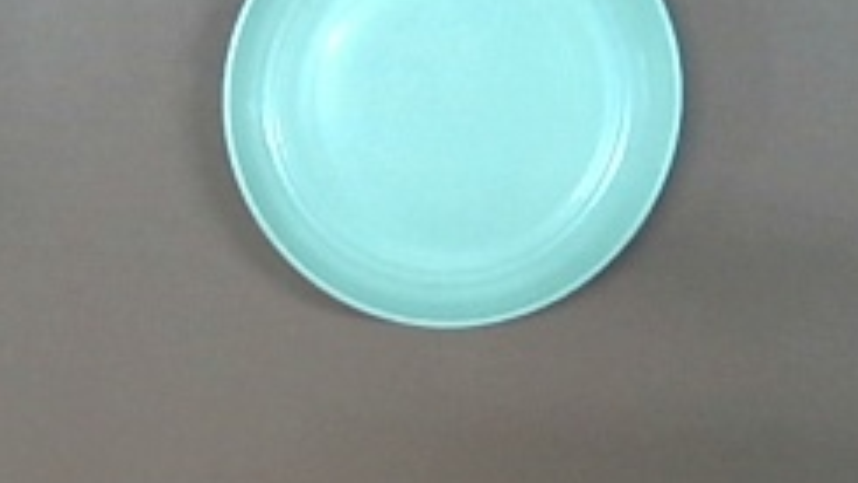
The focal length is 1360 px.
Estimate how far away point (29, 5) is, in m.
0.61
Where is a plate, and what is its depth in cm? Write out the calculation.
Position in the image: (457, 89)
Opposite edges: (225, 98), (681, 98)
Span in pixels = 681 - 225 = 456 px
True span: about 19.8 cm
Distance = focal length * true span / span in pixels = 1360 * 19.8 / 456 = 59.1 cm
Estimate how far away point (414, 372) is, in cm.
63.9
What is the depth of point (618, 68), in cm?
59.9
